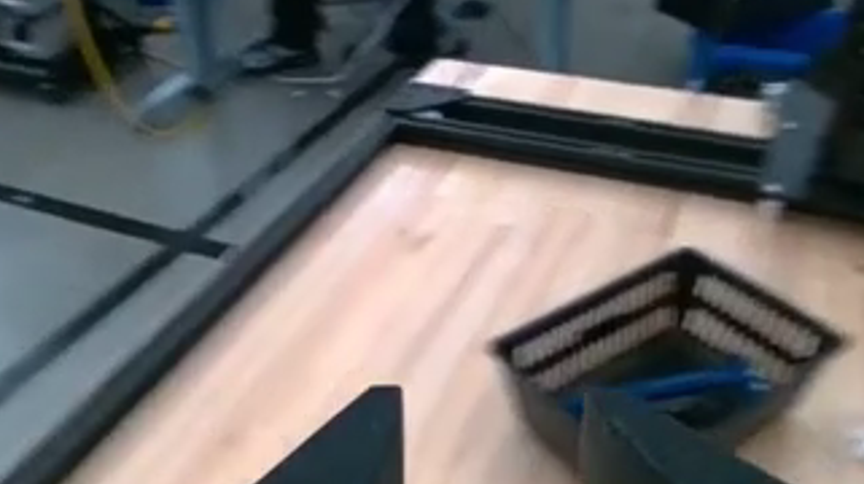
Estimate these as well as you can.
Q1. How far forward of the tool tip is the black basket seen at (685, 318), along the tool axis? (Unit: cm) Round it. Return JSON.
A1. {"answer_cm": 39}

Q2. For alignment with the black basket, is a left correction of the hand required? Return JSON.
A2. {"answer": false}

